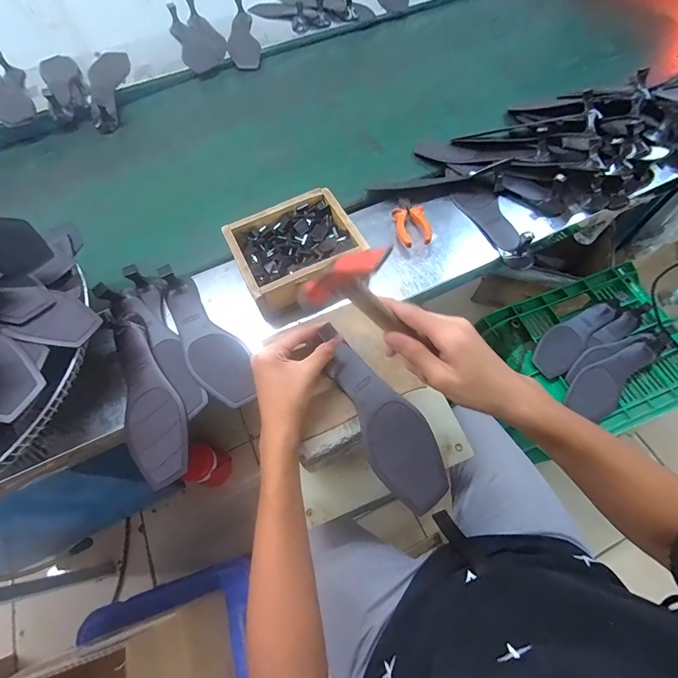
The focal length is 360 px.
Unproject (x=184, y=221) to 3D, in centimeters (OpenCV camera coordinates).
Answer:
(-28.7, -21.8, 66.3)

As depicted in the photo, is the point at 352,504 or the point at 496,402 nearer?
the point at 496,402

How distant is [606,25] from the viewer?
2.692 feet

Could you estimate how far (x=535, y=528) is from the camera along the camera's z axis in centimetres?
56.2

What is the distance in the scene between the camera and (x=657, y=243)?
1126 mm

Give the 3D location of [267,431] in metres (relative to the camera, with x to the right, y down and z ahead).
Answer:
(-0.077, 0.099, 0.384)

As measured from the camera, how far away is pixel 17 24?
128.9 cm

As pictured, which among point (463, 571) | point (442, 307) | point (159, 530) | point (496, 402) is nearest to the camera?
point (496, 402)

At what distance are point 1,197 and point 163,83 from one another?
0.434 m

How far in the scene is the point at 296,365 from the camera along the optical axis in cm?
39.5

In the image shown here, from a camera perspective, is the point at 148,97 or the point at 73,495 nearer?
the point at 148,97

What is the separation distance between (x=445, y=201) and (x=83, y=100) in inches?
32.35

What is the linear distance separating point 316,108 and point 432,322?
2.314ft

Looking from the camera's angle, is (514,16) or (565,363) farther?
(514,16)

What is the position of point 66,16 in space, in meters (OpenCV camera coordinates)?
(-1.001, -1.183, 1.310)

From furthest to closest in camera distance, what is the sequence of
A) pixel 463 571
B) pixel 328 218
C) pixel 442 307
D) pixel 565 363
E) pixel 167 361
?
pixel 442 307 > pixel 565 363 > pixel 328 218 > pixel 167 361 > pixel 463 571

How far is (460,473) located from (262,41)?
42.73 inches

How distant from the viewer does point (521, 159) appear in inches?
24.10

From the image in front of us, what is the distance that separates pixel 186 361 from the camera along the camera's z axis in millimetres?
498

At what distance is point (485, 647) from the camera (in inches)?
12.00

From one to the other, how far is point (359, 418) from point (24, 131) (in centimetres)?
96.1

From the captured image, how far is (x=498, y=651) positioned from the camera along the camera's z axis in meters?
0.293

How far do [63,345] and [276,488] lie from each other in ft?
0.973
